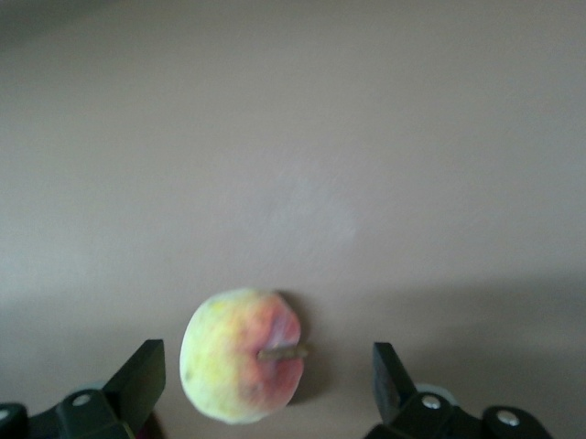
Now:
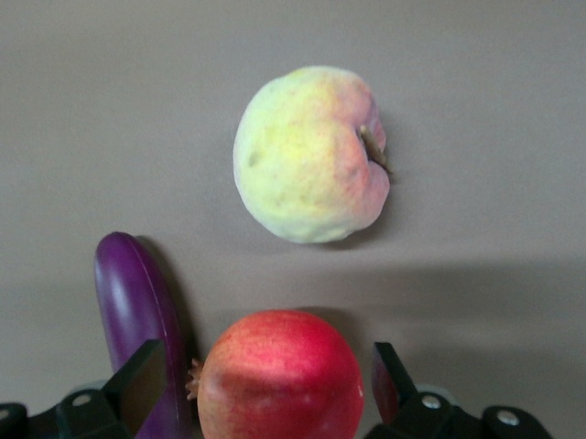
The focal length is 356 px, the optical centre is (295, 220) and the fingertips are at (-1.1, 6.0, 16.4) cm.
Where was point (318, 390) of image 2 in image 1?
out of view
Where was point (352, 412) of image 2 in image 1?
out of view
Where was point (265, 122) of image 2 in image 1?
[194, 349]
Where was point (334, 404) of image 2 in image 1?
out of view
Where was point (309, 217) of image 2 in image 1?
[229, 417]
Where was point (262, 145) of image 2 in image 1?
[192, 367]
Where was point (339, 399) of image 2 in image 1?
out of view
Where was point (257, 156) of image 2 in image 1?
[190, 374]
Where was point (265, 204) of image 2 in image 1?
[200, 405]
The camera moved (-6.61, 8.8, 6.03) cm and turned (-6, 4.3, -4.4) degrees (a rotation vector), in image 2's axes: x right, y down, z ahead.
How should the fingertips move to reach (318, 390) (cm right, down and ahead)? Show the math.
In image 1: out of view, so can't triangulate
Estimated depth ~ 15.0 cm
Right of the camera = (x - centre x) * depth / focal length = (318 - 295) * 15.0 / 356 = 1.0 cm
Down from the camera = (y - centre y) * depth / focal length = (390 - 220) * 15.0 / 356 = 7.2 cm
From the fingertips = (right, down, depth) - fingertips = (1.0, 7.2, 15.0) - (-1.1, 6.0, 16.4) = (2.1, 1.2, -1.4) cm
Would closing now pinch that exact spot? maybe
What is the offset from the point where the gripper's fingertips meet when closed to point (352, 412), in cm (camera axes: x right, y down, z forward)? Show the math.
In image 1: out of view, so can't triangulate
Estimated depth ~ 15.9 cm
Right of the camera = (x - centre x) * depth / focal length = (352 - 295) * 15.9 / 356 = 2.5 cm
Down from the camera = (y - centre y) * depth / focal length = (412 - 220) * 15.9 / 356 = 8.6 cm
From the fingertips = (right, down, depth) - fingertips = (2.5, 8.6, 15.9) - (-1.1, 6.0, 16.4) = (3.6, 2.6, -0.5) cm
Would closing now pinch that exact spot? no
